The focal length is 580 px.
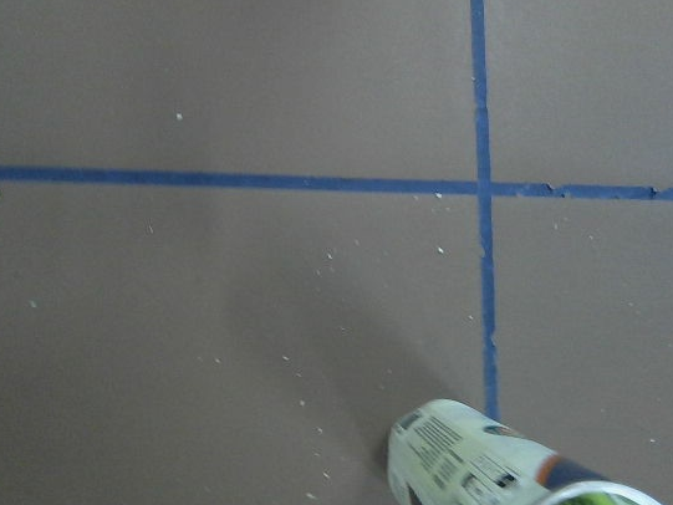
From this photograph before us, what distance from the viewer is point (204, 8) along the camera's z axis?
40.7 cm

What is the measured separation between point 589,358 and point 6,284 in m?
0.396

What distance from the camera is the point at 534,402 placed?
0.396 metres

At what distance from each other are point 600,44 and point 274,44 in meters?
0.240

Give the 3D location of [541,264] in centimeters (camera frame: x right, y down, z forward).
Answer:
(14.5, 0.8, 40.7)

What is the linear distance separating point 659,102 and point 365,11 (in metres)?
0.228

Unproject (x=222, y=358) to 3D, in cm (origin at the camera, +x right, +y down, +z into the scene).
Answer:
(-7.6, 7.0, 38.4)

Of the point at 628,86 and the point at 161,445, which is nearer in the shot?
the point at 161,445

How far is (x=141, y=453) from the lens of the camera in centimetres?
37.5

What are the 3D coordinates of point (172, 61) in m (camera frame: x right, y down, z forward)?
(-0.114, -0.132, 0.402)

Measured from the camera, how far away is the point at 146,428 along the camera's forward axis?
377 millimetres

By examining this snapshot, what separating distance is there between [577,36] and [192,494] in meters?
0.420

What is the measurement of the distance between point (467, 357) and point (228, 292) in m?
0.168

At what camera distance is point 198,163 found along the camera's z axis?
396mm

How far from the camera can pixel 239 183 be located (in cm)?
39.7

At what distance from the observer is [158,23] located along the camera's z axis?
404 mm

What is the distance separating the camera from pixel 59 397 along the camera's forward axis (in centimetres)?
37.5

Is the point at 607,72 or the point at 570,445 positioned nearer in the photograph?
the point at 570,445

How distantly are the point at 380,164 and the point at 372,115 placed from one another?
0.036 meters

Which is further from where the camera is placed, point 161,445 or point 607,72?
point 607,72

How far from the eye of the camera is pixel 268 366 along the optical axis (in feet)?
1.265
